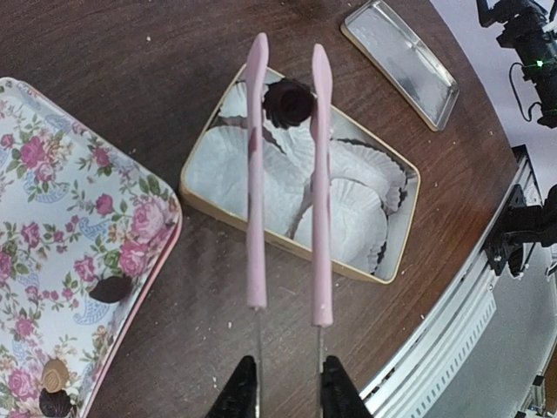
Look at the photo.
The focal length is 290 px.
Is the point at (347, 51) nearer to the camera than the point at (133, 360), or the other way round? the point at (133, 360)
Tell me by how much the point at (526, 104) is farther from the camera than the point at (286, 225). No need to be exact. Write numbers in words. seven inches
Estimate, in the real 3D scene, the distance from the point at (526, 104) to the point at (193, 403). No need to be exact. Write numbers in words. twenty-eight inches
How far away from the viewer does the point at (278, 153) sit? No need to be exact. Write numbers in words. nine inches
How far is the point at (118, 141) from where the picture was taken? No need to be exact. Write numbers in words. eight inches
